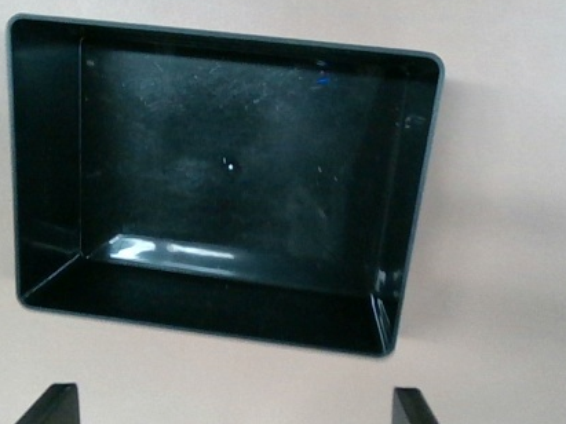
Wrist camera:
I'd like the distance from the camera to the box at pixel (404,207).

Somewhere near 17.9 inches.

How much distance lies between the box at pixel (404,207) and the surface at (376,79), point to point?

My estimate is 4.6 inches.

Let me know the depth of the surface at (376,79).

I'd say 18.7 inches.

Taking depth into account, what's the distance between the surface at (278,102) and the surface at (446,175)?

6.6 inches or so.

